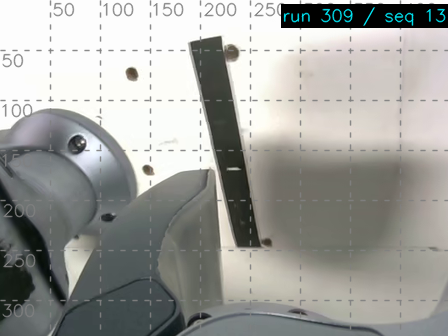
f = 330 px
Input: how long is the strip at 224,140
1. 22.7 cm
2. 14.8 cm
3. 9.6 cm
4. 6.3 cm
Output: 2
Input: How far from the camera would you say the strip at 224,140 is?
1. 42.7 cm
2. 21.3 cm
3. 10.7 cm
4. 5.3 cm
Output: 2
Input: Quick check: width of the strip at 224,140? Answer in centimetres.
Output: 2.0 cm
